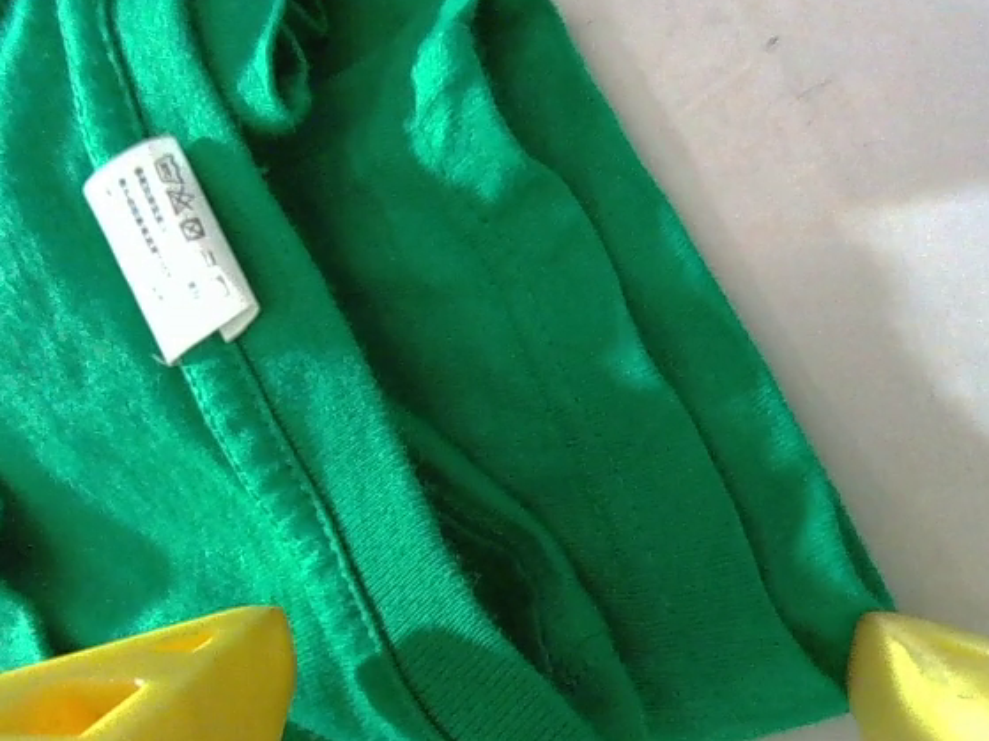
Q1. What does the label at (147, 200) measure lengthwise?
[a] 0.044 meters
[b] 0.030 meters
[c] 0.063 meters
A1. [b] 0.030 meters

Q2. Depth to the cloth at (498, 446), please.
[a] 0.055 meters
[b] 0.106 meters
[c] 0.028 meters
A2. [b] 0.106 meters

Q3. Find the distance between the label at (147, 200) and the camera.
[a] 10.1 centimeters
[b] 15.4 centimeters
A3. [a] 10.1 centimeters

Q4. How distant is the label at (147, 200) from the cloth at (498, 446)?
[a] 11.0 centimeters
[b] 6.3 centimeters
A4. [b] 6.3 centimeters

